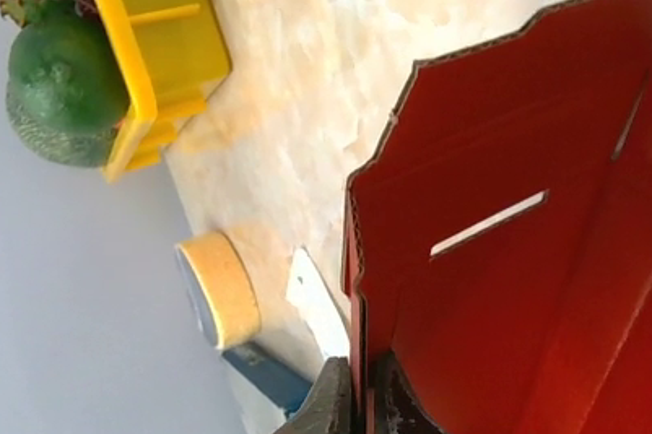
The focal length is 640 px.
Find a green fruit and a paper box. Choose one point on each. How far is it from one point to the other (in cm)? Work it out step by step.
Green fruit: pixel (65, 77), depth: about 33.1 cm
Paper box: pixel (618, 351), depth: about 17.5 cm
Offset across the image: about 26.4 cm
Depth offset = 33.1 - 17.5 = 15.6 cm
Total distance = sqrt(offset across the image^2 + depth offset^2) = sqrt(26.4^2 + 15.6^2) = 30.7 cm
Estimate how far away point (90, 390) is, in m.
0.697
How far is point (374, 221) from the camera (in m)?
0.114
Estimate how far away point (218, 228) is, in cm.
56.5
